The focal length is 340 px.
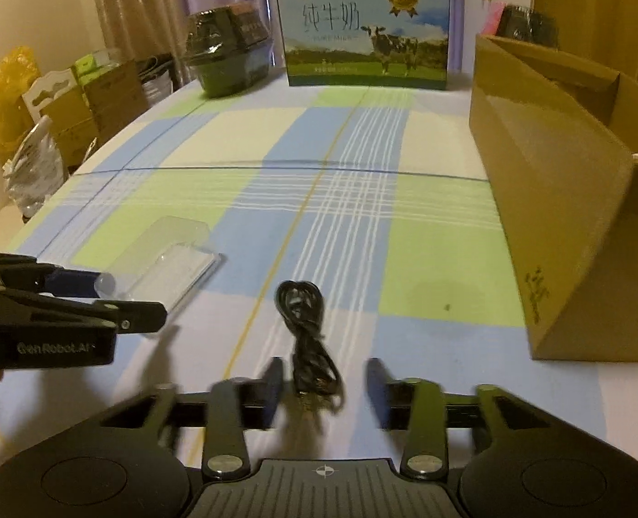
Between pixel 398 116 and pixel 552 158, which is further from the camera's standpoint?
pixel 398 116

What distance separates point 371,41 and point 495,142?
32.3 centimetres

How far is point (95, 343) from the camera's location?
0.380 ft

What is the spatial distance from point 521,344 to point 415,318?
0.07 meters

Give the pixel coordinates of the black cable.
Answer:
[308,337]

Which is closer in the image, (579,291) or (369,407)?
(579,291)

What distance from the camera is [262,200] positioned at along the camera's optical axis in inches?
11.95

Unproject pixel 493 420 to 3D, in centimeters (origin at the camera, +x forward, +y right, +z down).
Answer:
(6.7, 4.2, 3.8)

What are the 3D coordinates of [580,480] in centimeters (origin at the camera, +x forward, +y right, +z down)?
(3.8, 4.8, 4.0)

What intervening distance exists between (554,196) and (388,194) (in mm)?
160

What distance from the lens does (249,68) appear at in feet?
1.79

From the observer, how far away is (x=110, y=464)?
1.87 inches

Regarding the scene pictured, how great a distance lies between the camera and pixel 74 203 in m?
0.36

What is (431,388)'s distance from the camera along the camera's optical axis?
0.288 feet

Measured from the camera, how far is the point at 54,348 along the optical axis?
3.89 inches

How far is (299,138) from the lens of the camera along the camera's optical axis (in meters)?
0.39

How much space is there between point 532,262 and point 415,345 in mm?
89

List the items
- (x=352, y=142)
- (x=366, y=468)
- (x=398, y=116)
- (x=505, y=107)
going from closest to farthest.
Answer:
(x=366, y=468), (x=505, y=107), (x=352, y=142), (x=398, y=116)
